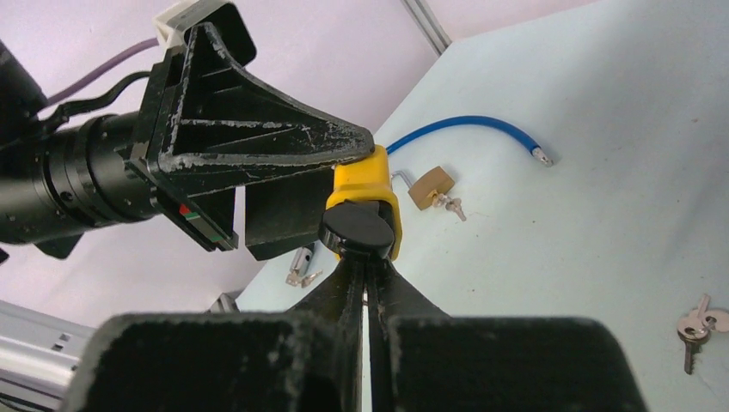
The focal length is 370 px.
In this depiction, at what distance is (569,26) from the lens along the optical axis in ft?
1.76

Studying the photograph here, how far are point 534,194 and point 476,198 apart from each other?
6.9 cm

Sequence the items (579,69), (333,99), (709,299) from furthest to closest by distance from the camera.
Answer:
(333,99) → (579,69) → (709,299)

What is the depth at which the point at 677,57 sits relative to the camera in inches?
14.61

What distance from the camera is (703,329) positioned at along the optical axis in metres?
0.22

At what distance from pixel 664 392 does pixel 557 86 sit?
1.214ft

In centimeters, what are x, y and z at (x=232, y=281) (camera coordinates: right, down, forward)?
(-27.3, 14.9, 74.6)

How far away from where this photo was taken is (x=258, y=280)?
0.67m

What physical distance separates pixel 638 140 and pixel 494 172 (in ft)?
0.47

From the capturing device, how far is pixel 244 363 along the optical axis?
0.105 ft

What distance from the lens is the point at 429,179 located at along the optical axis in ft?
1.62

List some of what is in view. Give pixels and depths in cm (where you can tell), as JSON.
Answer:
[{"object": "key", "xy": [356, 230], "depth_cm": 12.0}, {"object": "blue cable", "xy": [472, 120]}, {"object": "brass padlock", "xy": [430, 184], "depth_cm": 48.6}]

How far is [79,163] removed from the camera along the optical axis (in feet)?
0.57

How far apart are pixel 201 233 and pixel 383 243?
10.6 cm

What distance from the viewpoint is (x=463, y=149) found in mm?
514

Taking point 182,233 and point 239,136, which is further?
point 182,233

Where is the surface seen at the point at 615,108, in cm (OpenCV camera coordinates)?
(25.8, -10.3, 38.1)

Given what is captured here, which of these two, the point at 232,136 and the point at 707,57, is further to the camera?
the point at 707,57
